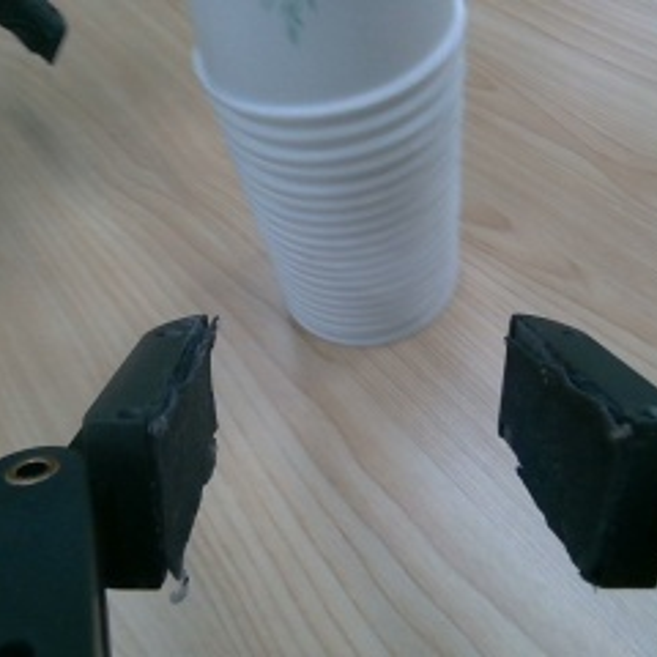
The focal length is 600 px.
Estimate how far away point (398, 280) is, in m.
0.199
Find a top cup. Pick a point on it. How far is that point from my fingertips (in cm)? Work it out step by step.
Where the fingertips would meet: at (357, 373), depth ≈ 11.2 cm
Top cup: at (305, 58), depth ≈ 13.3 cm
Ahead = object depth - fingertip depth = 13.3 - 11.2 = 2.1 cm
Right of the fingertips ≈ -1.0 cm
Down from the fingertips ≈ -6.9 cm
Total distance = sqrt(ahead^2 + right^2 + down^2) = sqrt(2.1^2 + (-1.0)^2 + (-6.9)^2) = 7.3 cm
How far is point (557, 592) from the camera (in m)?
0.172
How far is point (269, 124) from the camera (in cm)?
14.9
